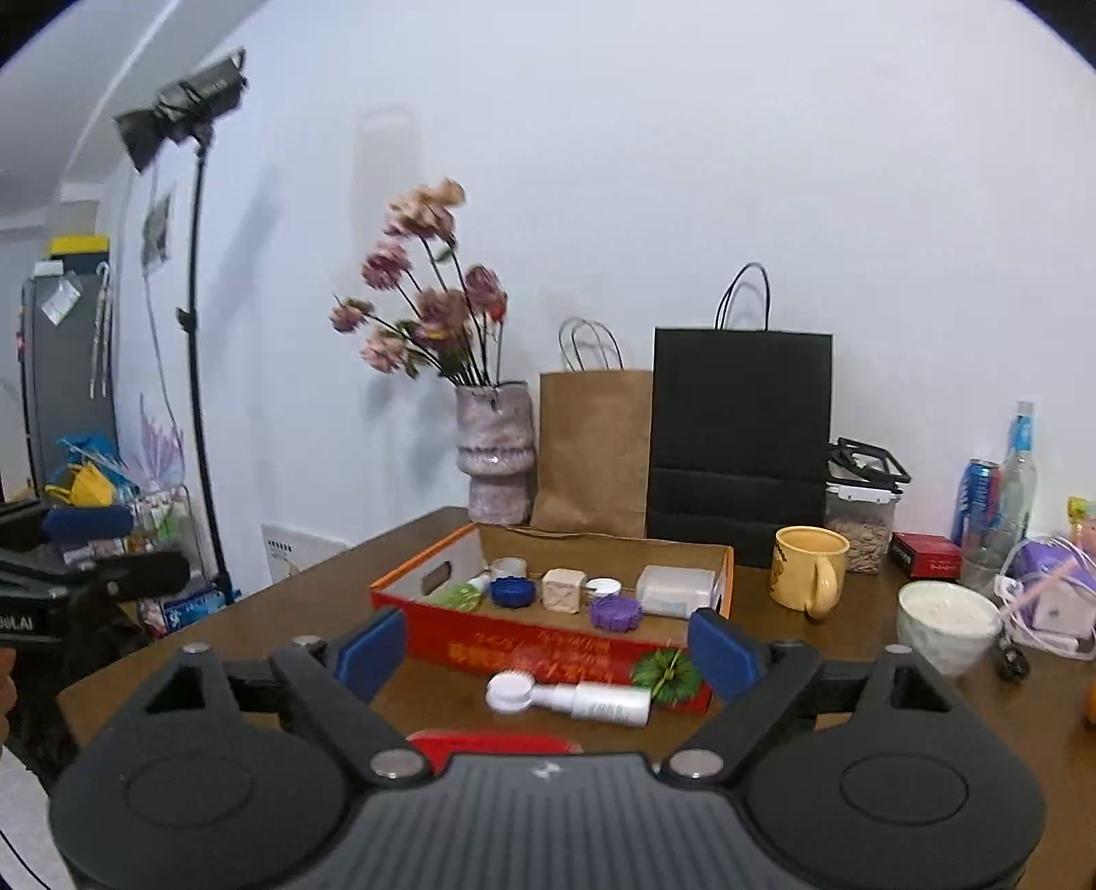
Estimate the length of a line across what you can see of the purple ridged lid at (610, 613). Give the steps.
Physical size ≈ 5.4 cm
Edges: (590, 613), (641, 613)
Size in pixels = 641 - 590 = 51 px
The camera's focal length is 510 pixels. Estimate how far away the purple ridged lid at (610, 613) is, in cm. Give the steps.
Distance = focal length * physical size / size in pixels = 510 * 5.4 / 51 = 54.0 cm
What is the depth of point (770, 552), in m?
0.66
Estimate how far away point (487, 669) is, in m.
0.45
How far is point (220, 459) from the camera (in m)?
1.45
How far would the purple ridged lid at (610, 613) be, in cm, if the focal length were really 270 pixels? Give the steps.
Distance = focal length * physical size / size in pixels = 270 * 5.4 / 51 = 28.6 cm
